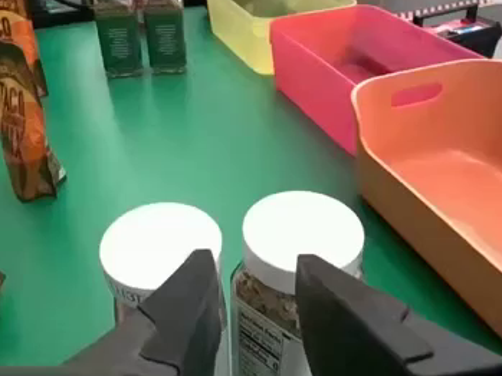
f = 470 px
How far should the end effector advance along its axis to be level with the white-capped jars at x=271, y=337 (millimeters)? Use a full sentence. Counting only the direction the gripper points, the white-capped jars at x=271, y=337 is ahead of the jaw tips by 59mm.
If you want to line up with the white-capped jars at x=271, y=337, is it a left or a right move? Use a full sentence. With respect to the fingers, the white-capped jars at x=271, y=337 is located on the right.
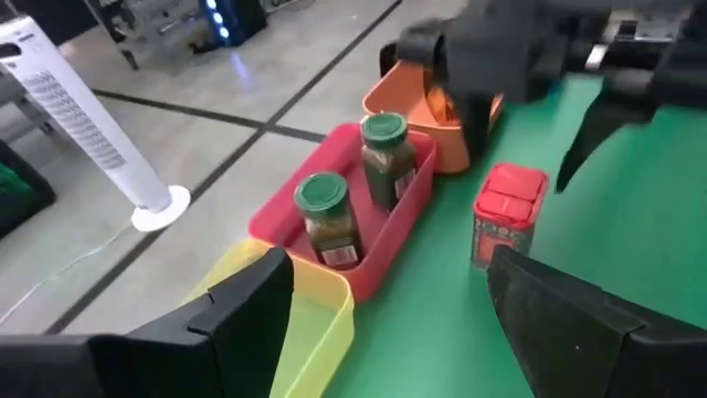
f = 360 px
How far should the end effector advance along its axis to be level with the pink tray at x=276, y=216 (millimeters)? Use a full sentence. Counting only the direction the gripper points, the pink tray at x=276, y=216 is ahead of the jaw tips by 248mm.
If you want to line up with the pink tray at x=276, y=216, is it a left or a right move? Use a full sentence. With respect to the fingers, the pink tray at x=276, y=216 is located on the left.
